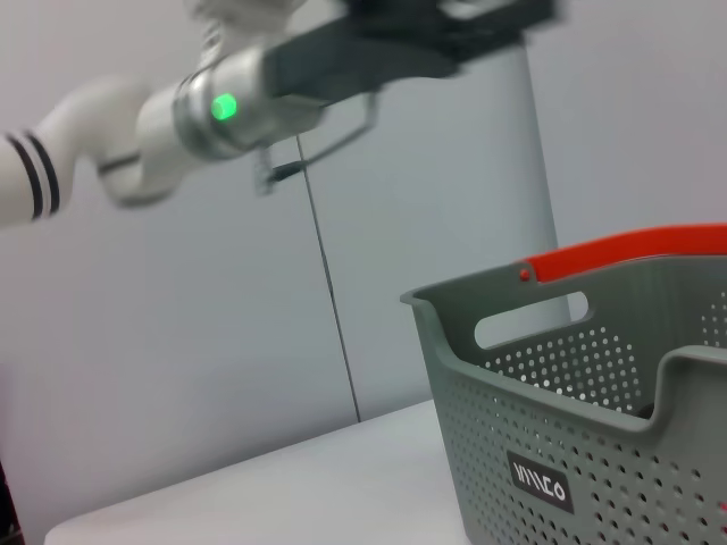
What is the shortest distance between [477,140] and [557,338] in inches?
15.67

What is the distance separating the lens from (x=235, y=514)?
26.73 inches

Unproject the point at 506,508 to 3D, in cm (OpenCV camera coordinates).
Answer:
(8.4, 14.5, 43.0)

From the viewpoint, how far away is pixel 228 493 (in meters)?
0.735

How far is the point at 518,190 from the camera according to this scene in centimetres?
93.8

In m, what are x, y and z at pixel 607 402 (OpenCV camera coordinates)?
(0.206, 0.112, 0.602)

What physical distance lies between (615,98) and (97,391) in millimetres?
671

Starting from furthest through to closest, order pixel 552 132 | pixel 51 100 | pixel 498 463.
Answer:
pixel 552 132 > pixel 51 100 > pixel 498 463

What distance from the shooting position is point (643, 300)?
1.948 ft

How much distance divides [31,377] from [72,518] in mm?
169

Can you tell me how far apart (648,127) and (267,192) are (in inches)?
17.07

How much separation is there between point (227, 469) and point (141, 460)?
104 millimetres

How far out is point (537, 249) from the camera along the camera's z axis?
95.7 centimetres

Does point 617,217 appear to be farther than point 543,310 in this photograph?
No

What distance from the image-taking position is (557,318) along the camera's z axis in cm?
96.8

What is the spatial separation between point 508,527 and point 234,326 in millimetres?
487

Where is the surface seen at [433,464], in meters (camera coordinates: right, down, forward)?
(0.063, 0.192, 0.694)

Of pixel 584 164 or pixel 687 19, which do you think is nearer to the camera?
pixel 687 19

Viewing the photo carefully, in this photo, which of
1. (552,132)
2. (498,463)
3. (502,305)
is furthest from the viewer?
(552,132)

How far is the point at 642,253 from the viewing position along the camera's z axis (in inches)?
23.32

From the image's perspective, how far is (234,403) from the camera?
2.778ft

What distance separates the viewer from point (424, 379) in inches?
36.33
